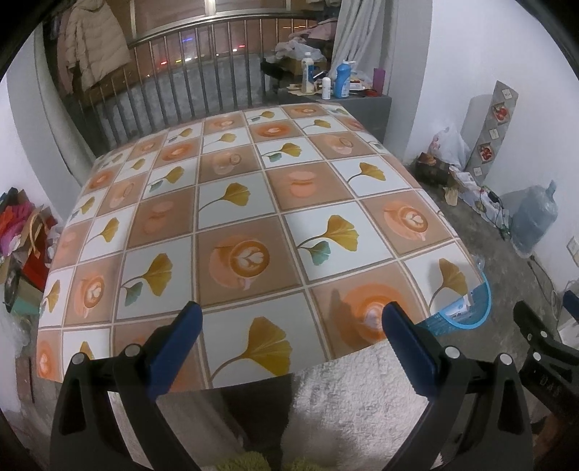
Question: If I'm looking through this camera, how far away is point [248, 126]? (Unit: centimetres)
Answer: The depth is 43.1 cm.

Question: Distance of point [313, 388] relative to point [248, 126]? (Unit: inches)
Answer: Roughly 19.0 in in a straight line.

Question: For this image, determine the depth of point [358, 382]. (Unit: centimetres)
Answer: The depth is 17.8 cm.

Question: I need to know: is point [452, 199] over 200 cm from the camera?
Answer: No.

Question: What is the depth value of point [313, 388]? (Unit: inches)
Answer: That's 7.5 in.

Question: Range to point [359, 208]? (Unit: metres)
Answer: The camera is 0.257 m from point [359, 208].

